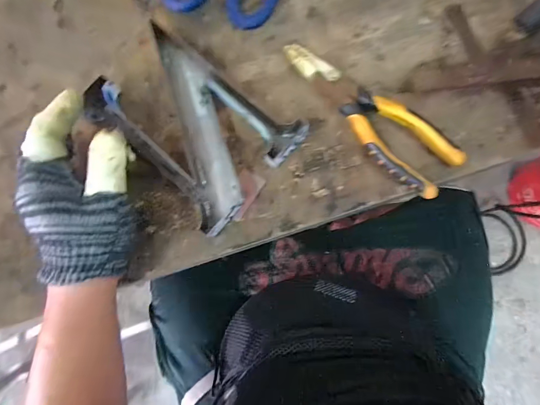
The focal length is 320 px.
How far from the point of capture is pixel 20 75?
33.9 cm

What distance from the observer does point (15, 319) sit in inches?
11.76

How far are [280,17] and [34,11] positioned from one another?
27.1 cm

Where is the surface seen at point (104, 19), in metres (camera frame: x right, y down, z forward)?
(-0.177, -0.195, 0.340)

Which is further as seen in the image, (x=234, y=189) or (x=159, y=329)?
(x=159, y=329)

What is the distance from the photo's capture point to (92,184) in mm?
240

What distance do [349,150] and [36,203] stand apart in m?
0.26

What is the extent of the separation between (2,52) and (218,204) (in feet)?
1.00

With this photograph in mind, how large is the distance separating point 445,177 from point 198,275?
0.34 meters

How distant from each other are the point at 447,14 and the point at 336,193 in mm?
206

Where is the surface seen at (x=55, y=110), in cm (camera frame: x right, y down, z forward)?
(-16.2, -6.9, 24.0)

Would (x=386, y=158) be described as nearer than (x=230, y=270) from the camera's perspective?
Yes

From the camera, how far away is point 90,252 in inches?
9.49

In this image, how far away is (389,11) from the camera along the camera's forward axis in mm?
317

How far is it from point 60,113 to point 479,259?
554mm

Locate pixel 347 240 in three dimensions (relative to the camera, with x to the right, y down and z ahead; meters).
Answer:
(0.122, 0.060, 0.503)

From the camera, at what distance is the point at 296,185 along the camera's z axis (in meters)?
0.30

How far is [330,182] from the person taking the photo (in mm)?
298

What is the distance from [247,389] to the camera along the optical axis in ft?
1.03

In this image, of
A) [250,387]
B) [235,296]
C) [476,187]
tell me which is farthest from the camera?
[476,187]

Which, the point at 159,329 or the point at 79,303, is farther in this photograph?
the point at 159,329

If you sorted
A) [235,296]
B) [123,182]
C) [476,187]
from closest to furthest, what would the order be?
[123,182] < [235,296] < [476,187]

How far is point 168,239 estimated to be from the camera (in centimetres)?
30.2
